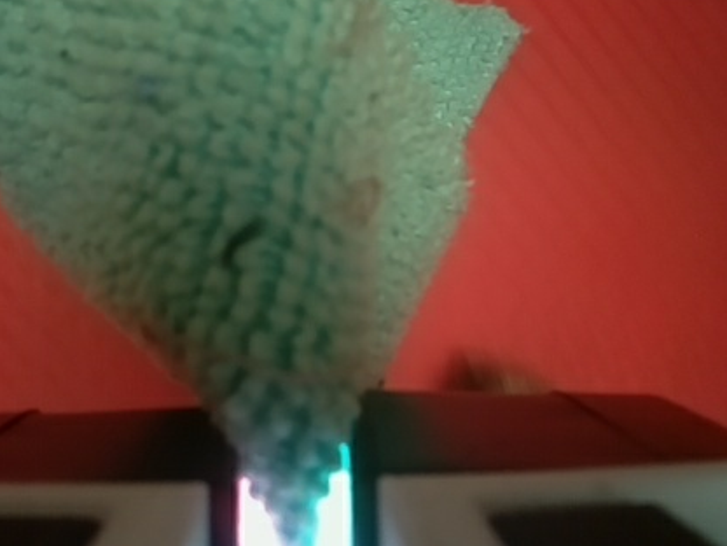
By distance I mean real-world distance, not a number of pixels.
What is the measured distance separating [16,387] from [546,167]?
0.530 ft

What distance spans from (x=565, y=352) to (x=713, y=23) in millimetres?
113

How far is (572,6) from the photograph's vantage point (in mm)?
170

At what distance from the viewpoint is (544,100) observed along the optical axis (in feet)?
0.563

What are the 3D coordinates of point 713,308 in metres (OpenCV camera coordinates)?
(0.113, 0.012, 0.198)

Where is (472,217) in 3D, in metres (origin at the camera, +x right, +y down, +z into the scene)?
(0.031, -0.016, 0.171)

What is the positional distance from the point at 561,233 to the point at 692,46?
73 millimetres

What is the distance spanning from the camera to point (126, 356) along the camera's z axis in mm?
150

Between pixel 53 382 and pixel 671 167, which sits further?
pixel 671 167

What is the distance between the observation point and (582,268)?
0.183 meters

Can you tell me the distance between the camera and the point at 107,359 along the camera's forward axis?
0.489 feet

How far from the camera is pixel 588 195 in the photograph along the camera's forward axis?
179 mm

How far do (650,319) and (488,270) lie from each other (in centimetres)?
5.8

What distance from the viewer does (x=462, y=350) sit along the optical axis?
0.176 meters

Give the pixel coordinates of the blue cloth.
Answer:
(212, 160)

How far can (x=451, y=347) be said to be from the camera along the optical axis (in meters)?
0.175
